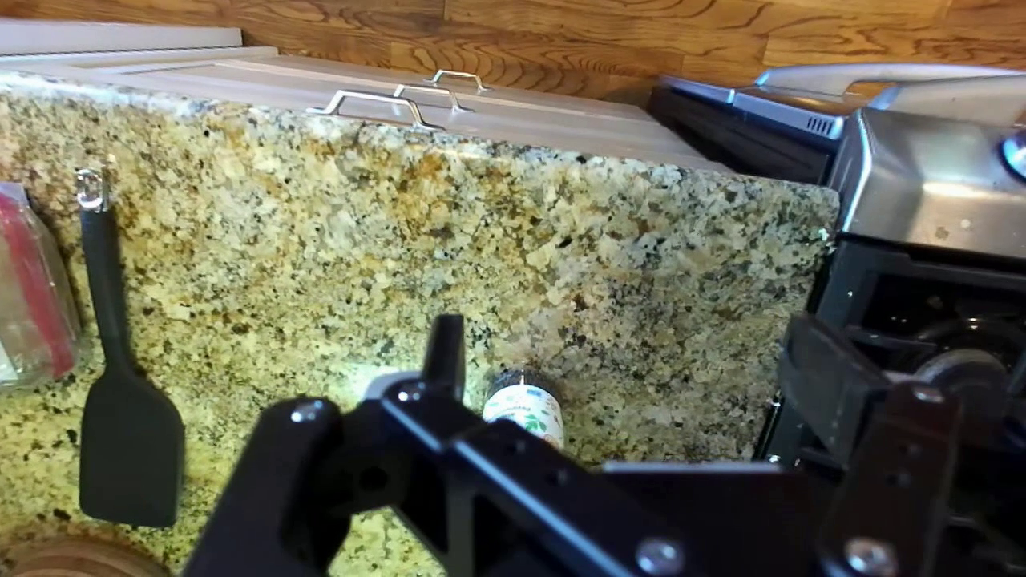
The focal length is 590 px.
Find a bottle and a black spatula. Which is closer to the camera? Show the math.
Bottle: pixel (523, 407), depth ≈ 45.3 cm
Black spatula: pixel (129, 433), depth ≈ 54.2 cm
Comparison: 45.3 < 54.2
Closer to the camera: bottle
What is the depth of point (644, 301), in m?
0.481
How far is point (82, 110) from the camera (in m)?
0.441
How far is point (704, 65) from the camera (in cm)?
126.0
